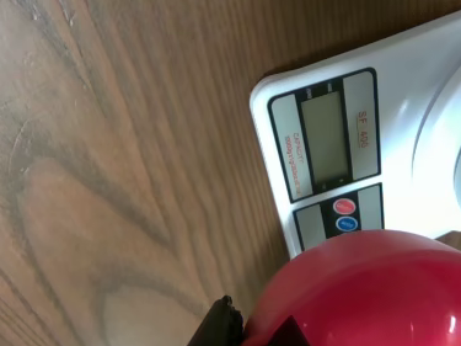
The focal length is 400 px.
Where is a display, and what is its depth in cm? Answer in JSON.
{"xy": [323, 121], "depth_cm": 20.5}
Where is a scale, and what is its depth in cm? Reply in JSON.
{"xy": [457, 128], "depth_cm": 21.3}
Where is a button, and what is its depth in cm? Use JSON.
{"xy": [344, 207], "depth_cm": 24.2}
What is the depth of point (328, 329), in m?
0.100
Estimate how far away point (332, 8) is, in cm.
19.3
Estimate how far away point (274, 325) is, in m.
0.080
